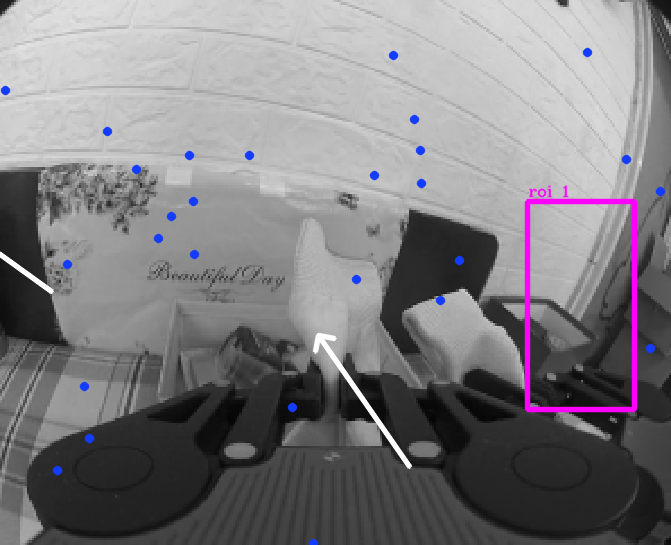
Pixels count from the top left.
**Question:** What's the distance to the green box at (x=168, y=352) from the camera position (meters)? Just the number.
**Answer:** 0.281

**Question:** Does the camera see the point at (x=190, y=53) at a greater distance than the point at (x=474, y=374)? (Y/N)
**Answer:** Y

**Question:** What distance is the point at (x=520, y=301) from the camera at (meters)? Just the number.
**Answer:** 0.614

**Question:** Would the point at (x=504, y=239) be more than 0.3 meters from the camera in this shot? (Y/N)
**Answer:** Y

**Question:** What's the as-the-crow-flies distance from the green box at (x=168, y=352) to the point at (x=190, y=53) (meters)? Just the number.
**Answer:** 0.323

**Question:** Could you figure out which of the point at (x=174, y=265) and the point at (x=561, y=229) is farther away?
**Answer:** point at (x=561, y=229)

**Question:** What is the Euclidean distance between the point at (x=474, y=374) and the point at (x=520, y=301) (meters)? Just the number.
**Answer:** 0.574

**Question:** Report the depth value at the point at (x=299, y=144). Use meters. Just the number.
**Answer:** 0.338

